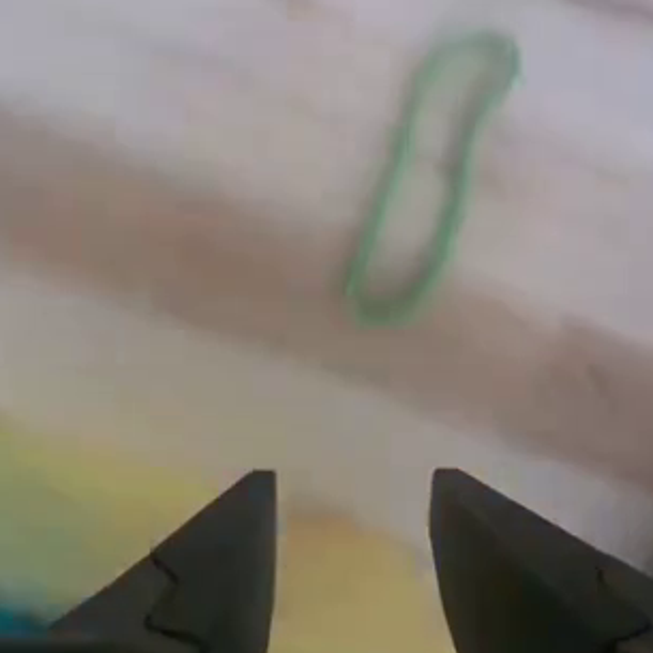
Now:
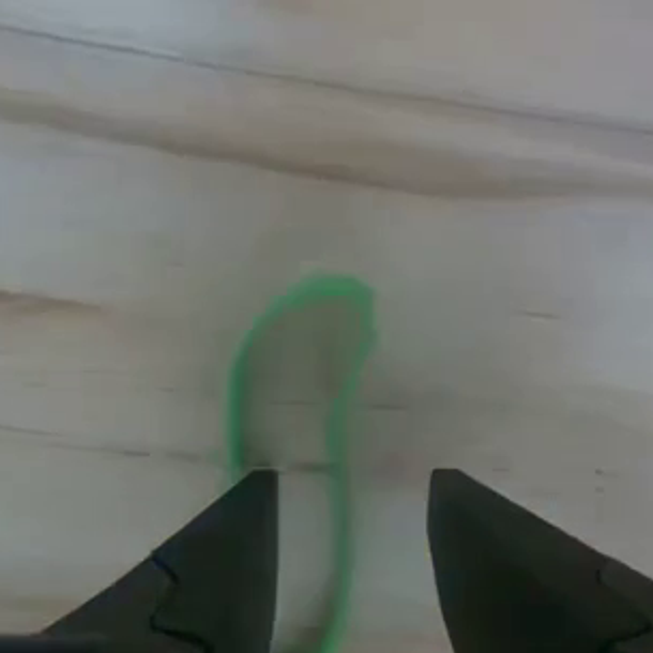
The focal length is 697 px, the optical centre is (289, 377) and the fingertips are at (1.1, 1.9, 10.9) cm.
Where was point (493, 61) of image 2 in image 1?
out of view
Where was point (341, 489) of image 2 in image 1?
[457, 184]
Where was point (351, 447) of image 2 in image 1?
[473, 159]
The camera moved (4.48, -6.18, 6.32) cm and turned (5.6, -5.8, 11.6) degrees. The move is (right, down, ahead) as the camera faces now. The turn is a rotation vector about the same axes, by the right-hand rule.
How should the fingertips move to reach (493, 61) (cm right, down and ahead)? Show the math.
In image 1: out of view, so can't triangulate
Estimated depth ≈ 10.1 cm
Right of the camera = (x - centre x) * depth / focal length = (493 - 289) * 10.1 / 697 = 3.0 cm
Down from the camera = (y - centre y) * depth / focal length = (61 - 377) * 10.1 / 697 = -4.6 cm
From the fingertips = (right, down, depth) - fingertips = (3.0, -4.6, 10.1) - (1.1, 1.9, 10.9) = (1.9, -6.5, -0.8) cm
Between the fingers? no
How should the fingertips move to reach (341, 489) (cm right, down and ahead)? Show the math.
In image 1: (457, 184)
Lens distortion: small
Corrected for the turn = (457, 184) rotated by (-5.6, 5.8, -11.6) degrees = (492, 214)
Shift in y = 214 - 489 = -275 px
Pixels from centre = 214 - 377 = -163 px
Depth = (focal length * move down - pixels from centre * move ahead) / shift = (697 * (-6.18) - (-163) * 6.32) / (-275) = (-4307.46 - (-1030.16)) / (-275) = -3277.3 / (-275) = 11.9 cm
Right of the camera = (x - centre x) * depth / focal length = (341 - 289) * 11.9 / 697 = 0.9 cm
Down from the camera = (y - centre y) * depth / focal length = (489 - 377) * 11.9 / 697 = 1.9 cm
From the fingertips = (right, down, depth) - fingertips = (0.9, 1.9, 11.9) - (1.1, 1.9, 10.9) = (-0.2, 0.0, 1.0) cm
Between the fingers? maybe
